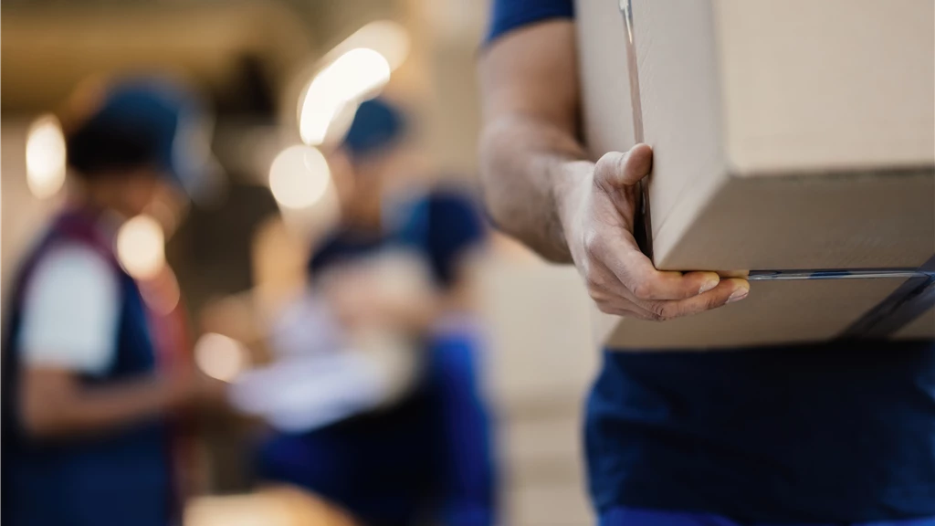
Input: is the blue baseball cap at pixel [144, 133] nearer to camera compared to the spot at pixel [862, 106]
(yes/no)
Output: No.
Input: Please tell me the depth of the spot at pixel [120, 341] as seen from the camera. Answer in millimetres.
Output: Approx. 2576 mm.
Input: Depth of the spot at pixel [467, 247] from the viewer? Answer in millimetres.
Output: Approx. 3646 mm.
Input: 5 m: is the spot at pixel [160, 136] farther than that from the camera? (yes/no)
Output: No.
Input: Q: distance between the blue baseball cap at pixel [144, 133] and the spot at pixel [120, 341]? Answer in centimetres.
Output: Approx. 38 cm.
